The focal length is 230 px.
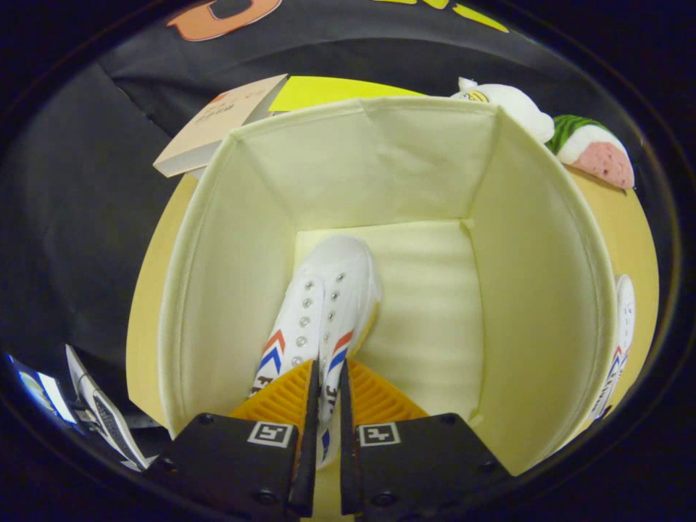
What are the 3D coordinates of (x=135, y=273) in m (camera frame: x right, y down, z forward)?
(-0.726, 0.043, 0.545)

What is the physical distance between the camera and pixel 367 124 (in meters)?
0.127

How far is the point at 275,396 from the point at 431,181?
0.205m

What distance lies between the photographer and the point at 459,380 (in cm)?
16.6

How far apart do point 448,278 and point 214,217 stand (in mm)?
207

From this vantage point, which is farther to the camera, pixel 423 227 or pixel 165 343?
pixel 423 227

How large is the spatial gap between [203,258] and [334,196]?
130mm

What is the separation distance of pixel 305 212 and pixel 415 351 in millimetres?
182

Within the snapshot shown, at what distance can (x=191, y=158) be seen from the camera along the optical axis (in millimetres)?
229

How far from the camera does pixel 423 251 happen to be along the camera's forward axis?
0.232 meters

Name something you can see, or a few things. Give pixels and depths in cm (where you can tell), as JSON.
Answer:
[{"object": "white shoe", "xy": [327, 304]}, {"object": "yellow table", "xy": [635, 225]}, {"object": "book", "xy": [218, 123], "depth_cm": 24.2}]

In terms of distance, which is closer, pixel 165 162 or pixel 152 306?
pixel 165 162

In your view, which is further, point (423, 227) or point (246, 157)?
point (423, 227)

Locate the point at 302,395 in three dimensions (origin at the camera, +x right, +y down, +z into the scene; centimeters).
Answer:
(-2.1, 7.5, 9.5)

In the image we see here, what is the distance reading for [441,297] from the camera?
207 mm

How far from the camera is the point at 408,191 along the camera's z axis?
0.193 metres

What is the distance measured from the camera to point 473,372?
0.547 feet

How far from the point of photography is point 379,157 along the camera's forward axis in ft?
0.516
